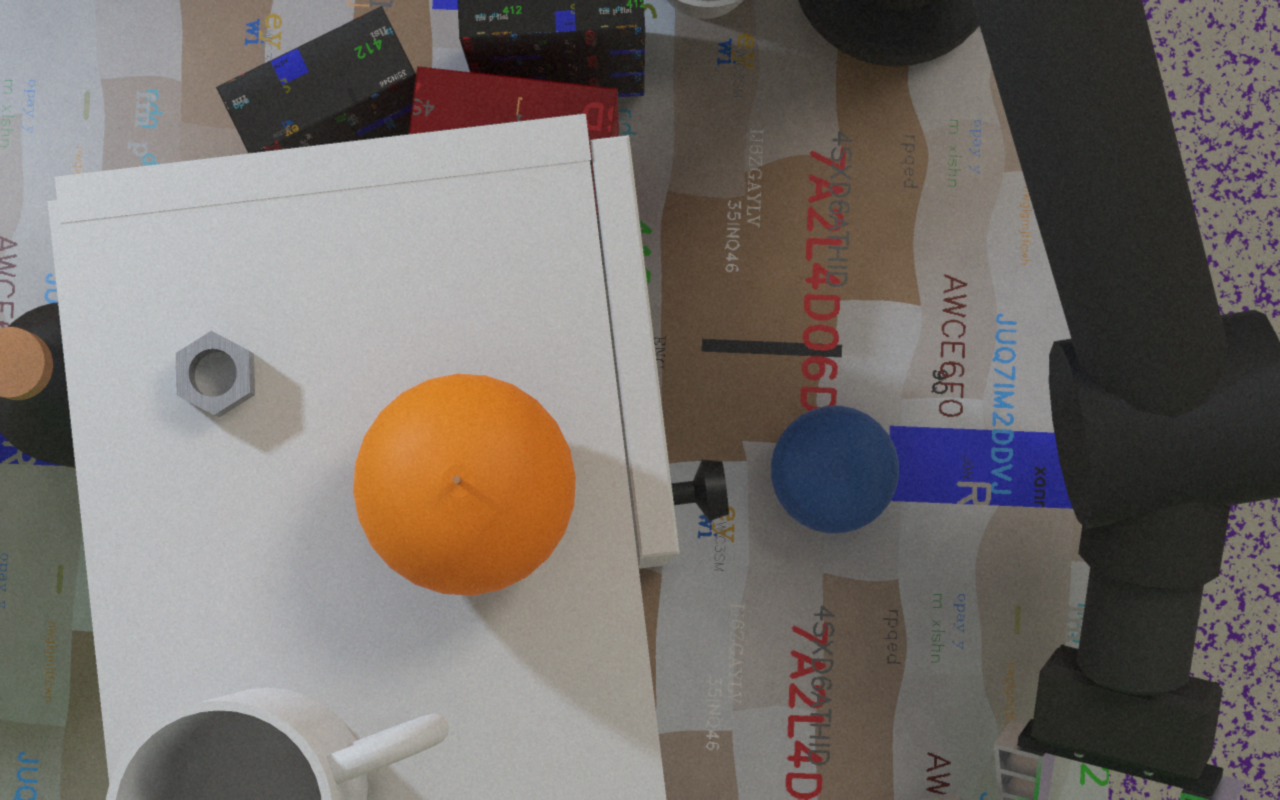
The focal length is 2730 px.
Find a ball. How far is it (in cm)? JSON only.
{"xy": [834, 469], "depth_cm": 138.8}
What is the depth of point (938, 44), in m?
1.437
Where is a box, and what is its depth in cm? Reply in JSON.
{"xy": [557, 41], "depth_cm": 131.1}
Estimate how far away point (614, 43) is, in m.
1.323
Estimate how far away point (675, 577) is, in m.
1.451
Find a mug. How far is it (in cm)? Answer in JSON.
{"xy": [262, 751], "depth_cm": 95.4}
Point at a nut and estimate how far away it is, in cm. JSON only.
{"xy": [191, 361], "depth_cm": 95.4}
